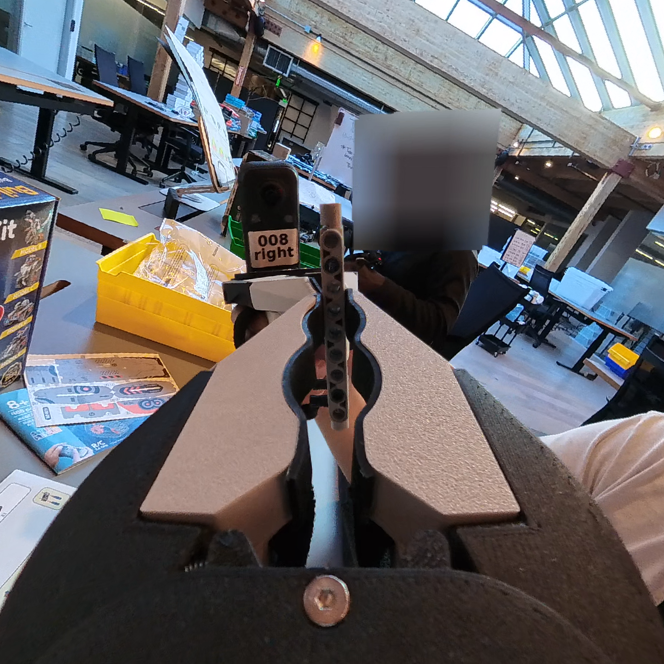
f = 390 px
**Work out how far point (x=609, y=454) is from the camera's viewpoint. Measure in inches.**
14.8 inches.

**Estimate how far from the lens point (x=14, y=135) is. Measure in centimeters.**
368.2 centimeters.

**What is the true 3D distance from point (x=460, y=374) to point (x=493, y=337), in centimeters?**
461.0 centimeters.

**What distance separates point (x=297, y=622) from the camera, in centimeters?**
4.8 centimeters.

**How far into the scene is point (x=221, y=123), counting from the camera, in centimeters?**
143.5 centimeters.

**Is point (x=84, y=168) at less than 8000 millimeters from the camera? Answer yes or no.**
Yes.

